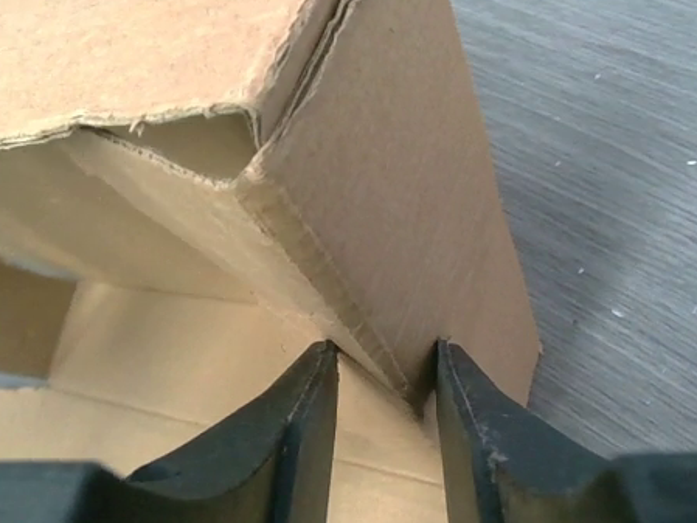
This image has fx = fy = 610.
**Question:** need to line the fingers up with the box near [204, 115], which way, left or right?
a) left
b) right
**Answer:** a

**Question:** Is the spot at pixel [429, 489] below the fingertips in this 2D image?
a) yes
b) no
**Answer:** a

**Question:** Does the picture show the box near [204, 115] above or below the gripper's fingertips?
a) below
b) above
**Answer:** b

